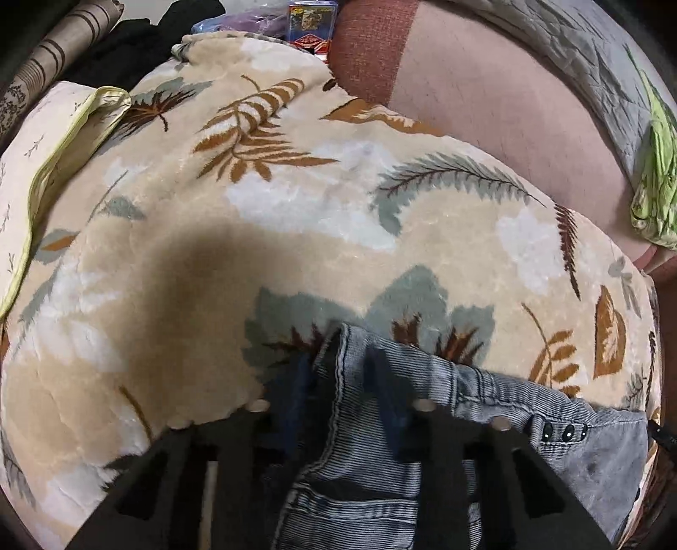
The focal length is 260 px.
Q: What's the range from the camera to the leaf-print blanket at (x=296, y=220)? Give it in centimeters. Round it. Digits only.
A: 15
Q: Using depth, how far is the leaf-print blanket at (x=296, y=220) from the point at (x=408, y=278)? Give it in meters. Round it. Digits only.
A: 0.08
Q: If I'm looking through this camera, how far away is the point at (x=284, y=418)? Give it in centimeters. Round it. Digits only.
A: 7
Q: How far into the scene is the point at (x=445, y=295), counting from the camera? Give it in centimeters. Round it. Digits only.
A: 15
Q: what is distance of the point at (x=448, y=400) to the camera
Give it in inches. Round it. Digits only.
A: 5
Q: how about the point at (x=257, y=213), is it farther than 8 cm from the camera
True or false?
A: true
